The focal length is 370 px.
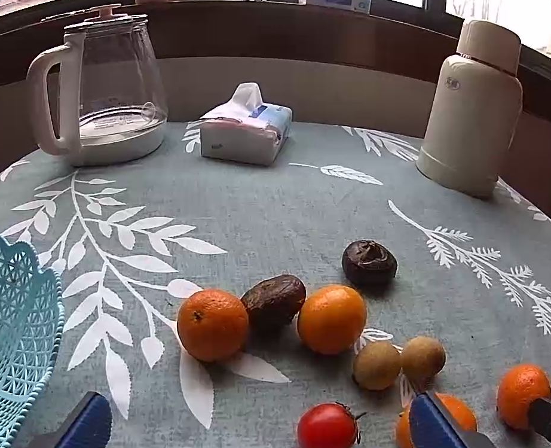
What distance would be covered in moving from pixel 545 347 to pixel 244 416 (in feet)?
0.788

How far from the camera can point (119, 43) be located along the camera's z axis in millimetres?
387

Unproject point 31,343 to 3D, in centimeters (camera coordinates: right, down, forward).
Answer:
(-13.5, 6.0, 16.3)

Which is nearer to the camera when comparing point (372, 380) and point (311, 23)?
point (372, 380)

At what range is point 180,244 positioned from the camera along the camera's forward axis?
28.6 centimetres

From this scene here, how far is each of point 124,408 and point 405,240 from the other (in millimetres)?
270

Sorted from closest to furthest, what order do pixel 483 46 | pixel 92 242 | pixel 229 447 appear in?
pixel 229 447 < pixel 92 242 < pixel 483 46

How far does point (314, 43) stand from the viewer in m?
0.652

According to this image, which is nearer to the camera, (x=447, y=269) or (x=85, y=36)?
(x=447, y=269)

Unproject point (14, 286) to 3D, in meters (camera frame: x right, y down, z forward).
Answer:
(-0.164, 0.032, 0.187)

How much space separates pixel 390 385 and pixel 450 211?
0.266m

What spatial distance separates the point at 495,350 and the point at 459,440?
0.181 meters

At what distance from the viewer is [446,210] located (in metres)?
0.390

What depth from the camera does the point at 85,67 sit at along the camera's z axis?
1.244 ft

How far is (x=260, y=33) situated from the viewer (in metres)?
0.632

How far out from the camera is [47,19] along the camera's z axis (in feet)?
1.860

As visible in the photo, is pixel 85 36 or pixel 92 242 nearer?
pixel 92 242

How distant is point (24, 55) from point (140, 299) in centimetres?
66.3

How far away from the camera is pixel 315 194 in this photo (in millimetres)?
373

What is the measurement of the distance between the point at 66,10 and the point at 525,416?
3.210 feet

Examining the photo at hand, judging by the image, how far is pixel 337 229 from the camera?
328 millimetres

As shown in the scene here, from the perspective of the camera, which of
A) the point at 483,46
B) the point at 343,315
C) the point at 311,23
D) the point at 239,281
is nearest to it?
the point at 343,315

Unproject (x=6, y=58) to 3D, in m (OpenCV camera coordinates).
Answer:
(-0.531, -0.374, 0.550)
